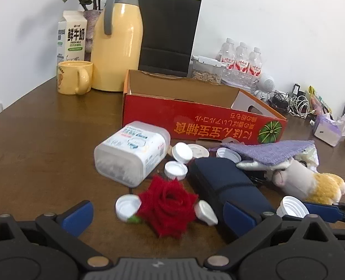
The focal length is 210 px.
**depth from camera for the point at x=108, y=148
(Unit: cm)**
22.1

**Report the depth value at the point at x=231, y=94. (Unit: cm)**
58.2

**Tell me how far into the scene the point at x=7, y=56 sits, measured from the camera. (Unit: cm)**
62.7

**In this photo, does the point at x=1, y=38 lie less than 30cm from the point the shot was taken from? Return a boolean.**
false

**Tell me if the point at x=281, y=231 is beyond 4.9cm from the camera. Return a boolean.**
true

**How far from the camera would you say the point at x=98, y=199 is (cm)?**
20.4

